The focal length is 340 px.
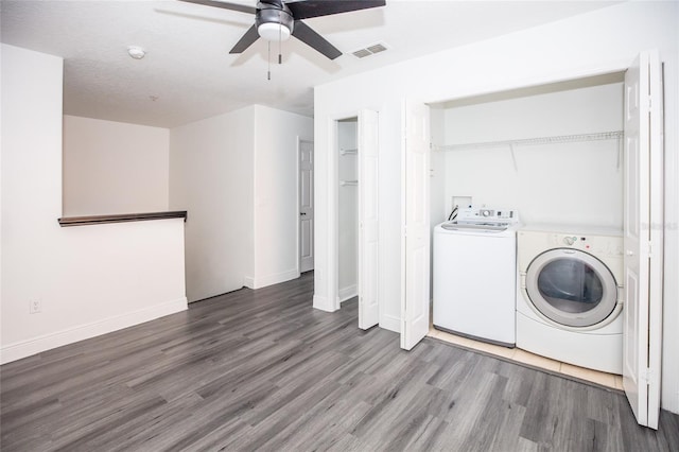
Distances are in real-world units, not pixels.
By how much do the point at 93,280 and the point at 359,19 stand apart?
323cm

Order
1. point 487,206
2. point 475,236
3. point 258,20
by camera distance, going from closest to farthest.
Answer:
point 258,20 → point 475,236 → point 487,206

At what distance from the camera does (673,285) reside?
202 cm

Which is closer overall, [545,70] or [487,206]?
[545,70]

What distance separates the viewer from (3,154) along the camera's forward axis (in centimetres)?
269

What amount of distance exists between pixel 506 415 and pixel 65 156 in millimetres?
6367

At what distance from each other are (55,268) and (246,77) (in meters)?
2.48

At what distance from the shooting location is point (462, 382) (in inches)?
92.8

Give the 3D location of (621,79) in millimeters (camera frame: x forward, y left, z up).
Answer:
(2768, -2285, 1192)

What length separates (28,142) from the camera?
9.21 feet

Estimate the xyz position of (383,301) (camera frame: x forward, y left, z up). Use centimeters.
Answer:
(334, -43, -74)

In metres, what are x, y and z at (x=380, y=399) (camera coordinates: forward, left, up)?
(2.18, -0.26, -1.11)

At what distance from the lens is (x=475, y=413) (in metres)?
2.03

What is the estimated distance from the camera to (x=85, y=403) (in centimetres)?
217

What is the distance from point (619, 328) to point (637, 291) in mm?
618

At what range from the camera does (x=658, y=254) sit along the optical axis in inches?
70.4

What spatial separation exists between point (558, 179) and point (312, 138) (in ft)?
11.5

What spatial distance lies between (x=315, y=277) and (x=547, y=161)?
8.65 feet

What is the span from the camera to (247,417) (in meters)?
2.01

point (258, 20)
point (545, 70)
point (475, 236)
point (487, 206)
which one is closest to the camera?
point (258, 20)

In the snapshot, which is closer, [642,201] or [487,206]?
[642,201]

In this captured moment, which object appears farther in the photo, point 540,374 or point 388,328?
point 388,328

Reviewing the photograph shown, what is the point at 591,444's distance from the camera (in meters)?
1.78
